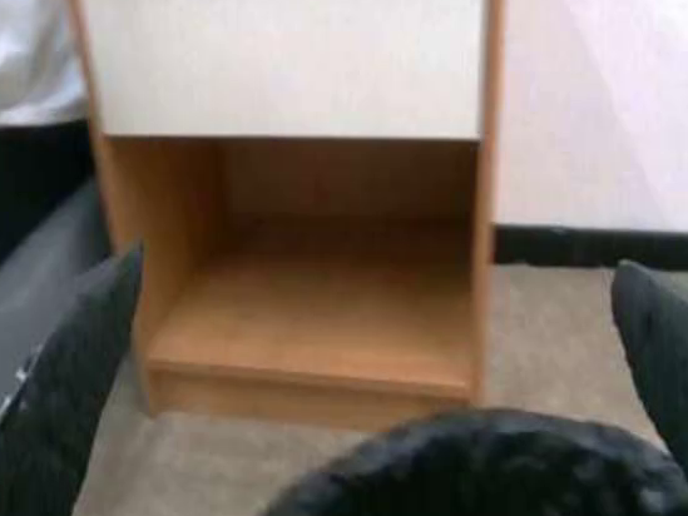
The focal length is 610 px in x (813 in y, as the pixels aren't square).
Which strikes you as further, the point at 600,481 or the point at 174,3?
the point at 174,3

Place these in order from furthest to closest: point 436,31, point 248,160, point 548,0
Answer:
1. point 248,160
2. point 548,0
3. point 436,31

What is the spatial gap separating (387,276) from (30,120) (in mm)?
434

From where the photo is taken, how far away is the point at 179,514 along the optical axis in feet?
2.036

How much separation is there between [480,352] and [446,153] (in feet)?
0.975

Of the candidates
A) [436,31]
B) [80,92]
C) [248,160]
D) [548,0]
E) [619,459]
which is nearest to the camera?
[619,459]

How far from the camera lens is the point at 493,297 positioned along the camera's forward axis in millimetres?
880

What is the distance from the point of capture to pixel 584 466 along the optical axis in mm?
297

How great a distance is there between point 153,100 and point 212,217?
30.6 cm

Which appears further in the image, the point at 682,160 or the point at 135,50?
the point at 682,160

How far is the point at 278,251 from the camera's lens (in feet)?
2.823

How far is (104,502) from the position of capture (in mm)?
633

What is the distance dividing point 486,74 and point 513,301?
15.69 inches

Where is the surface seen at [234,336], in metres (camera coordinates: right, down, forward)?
(-0.130, 0.070, 0.720)

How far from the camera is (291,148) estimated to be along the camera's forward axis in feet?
2.969

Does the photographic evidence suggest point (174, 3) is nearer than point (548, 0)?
Yes

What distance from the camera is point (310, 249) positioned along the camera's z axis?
85.6 cm

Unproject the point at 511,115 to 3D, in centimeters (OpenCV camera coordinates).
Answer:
(23.3, -14.8, 86.2)

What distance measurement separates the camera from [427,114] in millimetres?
539

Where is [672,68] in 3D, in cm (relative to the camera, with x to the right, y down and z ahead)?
(42.4, -18.4, 80.3)

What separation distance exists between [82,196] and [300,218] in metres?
0.318

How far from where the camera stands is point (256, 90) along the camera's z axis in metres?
0.558

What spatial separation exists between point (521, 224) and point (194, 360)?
50.5cm
